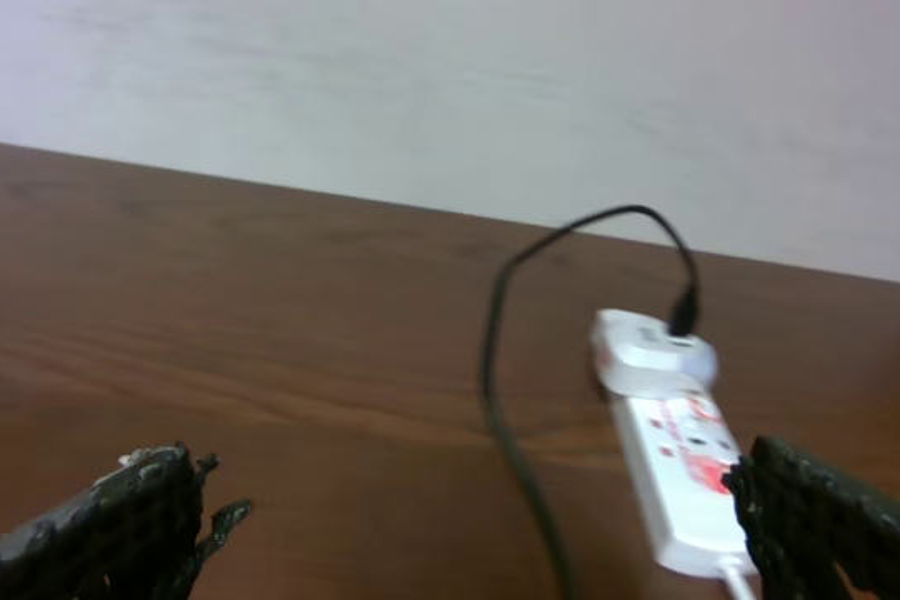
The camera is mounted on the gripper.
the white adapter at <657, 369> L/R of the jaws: right
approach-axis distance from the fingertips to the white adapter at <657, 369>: 0.21 meters
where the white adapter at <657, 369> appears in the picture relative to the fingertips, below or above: above
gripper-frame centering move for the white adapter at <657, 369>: right by 0.12 meters, then down by 0.11 meters
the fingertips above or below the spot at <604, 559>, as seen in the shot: above
